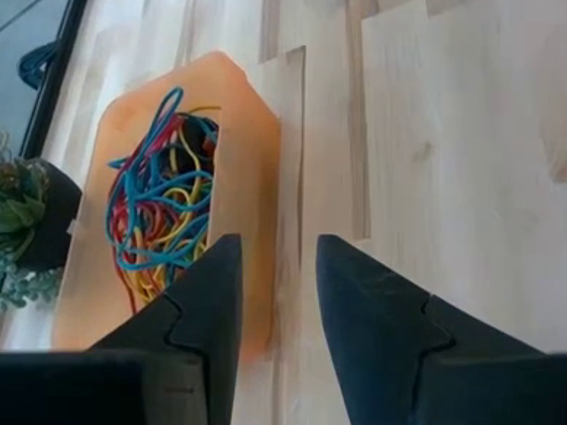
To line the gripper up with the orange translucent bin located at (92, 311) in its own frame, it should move 10.7 centimetres to the left and 13.8 centimetres down.
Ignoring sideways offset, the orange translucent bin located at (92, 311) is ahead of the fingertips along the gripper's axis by 16.6 centimetres.
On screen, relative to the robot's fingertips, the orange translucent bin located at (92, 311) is lower.
